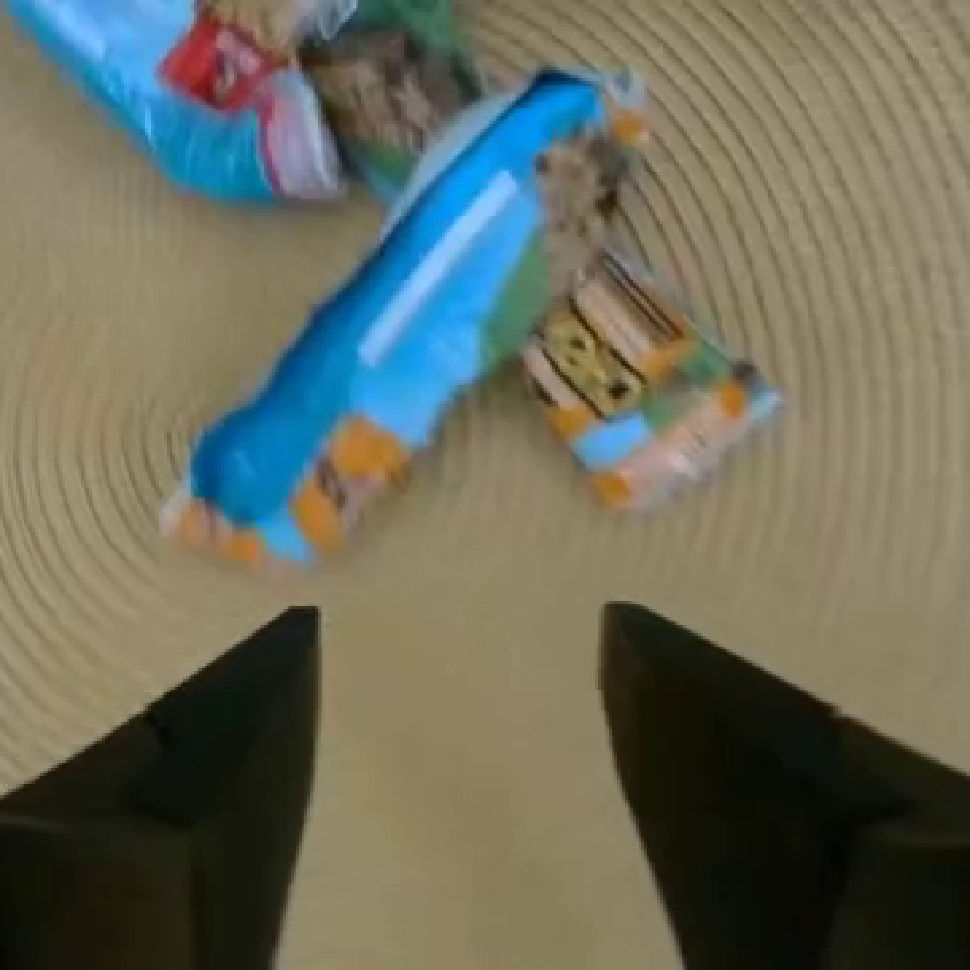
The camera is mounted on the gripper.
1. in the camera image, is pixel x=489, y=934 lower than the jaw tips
yes
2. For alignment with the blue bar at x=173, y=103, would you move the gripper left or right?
left
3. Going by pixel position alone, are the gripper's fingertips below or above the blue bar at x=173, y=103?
below
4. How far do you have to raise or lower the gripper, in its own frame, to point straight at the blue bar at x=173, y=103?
up by 7.1 cm
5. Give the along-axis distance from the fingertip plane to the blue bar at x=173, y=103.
10.9 cm
